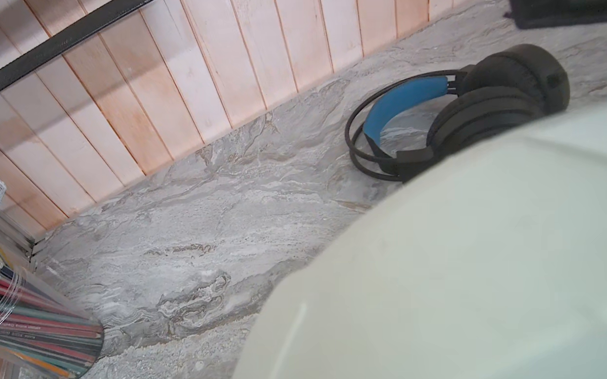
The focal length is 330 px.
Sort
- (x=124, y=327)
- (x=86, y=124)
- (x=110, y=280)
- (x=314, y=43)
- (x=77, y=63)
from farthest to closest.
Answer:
(x=314, y=43) > (x=86, y=124) > (x=77, y=63) > (x=110, y=280) > (x=124, y=327)

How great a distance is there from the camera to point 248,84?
63.7 centimetres

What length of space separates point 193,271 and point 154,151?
0.298 metres

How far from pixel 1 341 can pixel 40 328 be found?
0.122ft

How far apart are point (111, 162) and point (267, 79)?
34.0cm

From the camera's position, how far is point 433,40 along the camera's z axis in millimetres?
648

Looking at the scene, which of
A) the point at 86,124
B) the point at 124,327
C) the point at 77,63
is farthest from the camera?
the point at 86,124

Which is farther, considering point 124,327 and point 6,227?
point 6,227

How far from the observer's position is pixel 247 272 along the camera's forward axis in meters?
0.409

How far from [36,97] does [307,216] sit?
0.481 m

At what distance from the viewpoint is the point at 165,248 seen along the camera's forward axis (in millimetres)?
463

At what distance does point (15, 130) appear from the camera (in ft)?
1.596

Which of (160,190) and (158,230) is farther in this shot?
(160,190)

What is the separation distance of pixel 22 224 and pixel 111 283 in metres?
0.314

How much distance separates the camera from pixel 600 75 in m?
0.507

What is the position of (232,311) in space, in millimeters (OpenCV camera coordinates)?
(-85, 137, 377)

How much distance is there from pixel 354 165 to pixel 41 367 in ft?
1.533

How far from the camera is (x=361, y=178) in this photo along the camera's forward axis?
0.474 metres

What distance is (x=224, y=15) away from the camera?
558 millimetres

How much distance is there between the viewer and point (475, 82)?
43.6 cm

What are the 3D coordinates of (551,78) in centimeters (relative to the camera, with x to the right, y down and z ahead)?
(23.0, -9.7, 38.9)

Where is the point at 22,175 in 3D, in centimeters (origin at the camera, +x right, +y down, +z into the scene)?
(-52.1, -2.8, 52.3)
